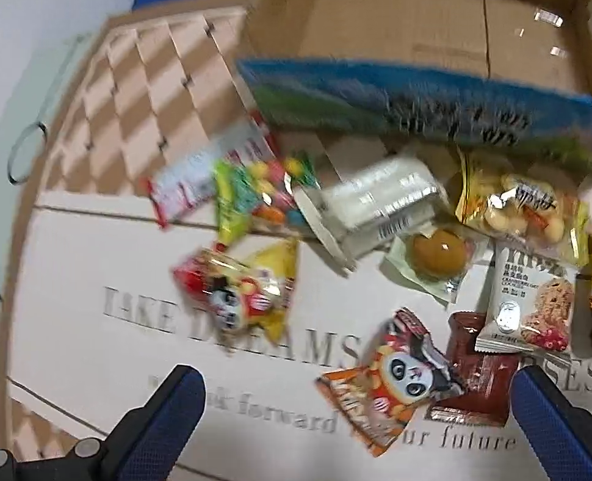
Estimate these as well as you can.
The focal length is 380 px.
What distance is there between the checked cloth at (x=158, y=100) and the dark red sachet at (x=475, y=381)?
=> About 43.0 cm
Which of the two, the empty cardboard box at (x=450, y=21) or the dark red sachet at (x=475, y=381), is further from the camera?
=> The empty cardboard box
depth check: the panda snack packet at (x=389, y=392) beyond the checked cloth at (x=158, y=100)? (Y/N)
=> N
For this image, determine the depth of point (x=359, y=417).
=> About 25.6 cm
I'm trying to tell which is farther from the camera, point (x=148, y=334) or point (x=464, y=456).
=> Point (x=148, y=334)
What depth does the camera see point (x=439, y=376) at?
=> About 23.0 cm
Tell me how far into the scene point (x=465, y=96) sits, measured from the camera.
=> About 22.8 cm
the camera and point (x=456, y=333) less than 12 cm apart? (Y/N)
=> N
